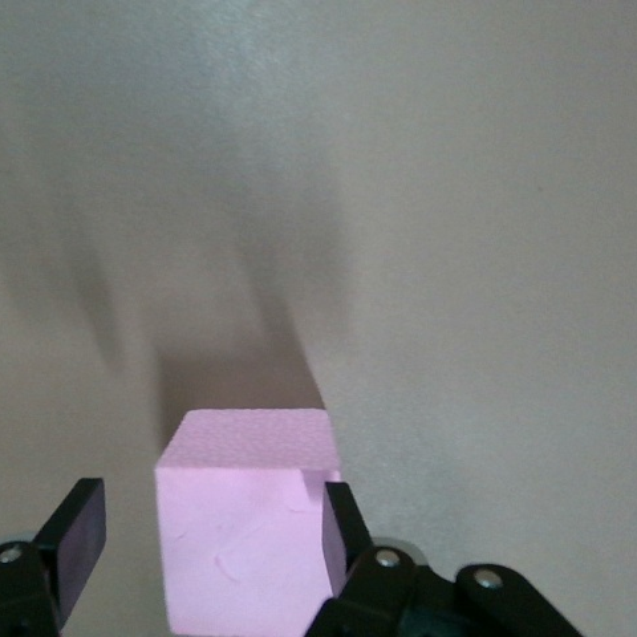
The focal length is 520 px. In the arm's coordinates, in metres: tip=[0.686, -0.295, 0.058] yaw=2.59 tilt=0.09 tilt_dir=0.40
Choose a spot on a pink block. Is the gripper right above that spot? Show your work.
Pink block: at (246, 516)
Where the gripper would land: (216, 503)
Gap right in the image ~ 0.010 m
Gap up in the image ~ -0.005 m
Image right, in the arm's axes = (cos(yaw), sin(yaw)) = (cos(2.59), sin(2.59)) = (-0.852, 0.524)
Image up, in the arm's axes = (-sin(yaw), cos(yaw)) = (-0.524, -0.852)
Move = gap right * image right + gap up * image up = 0.010 * (-0.852, 0.524) + (-0.005) * (-0.524, -0.852) = (-0.006, 0.010) m
Target = tip + move = (0.686, -0.295) + (-0.006, 0.010) = (0.680, -0.285) m
Distance to move = sqrt((-0.006)**2 + 0.010**2) = 0.012 m
Lined up (within 0.02 m)? 0.012 < 0.02, so yes
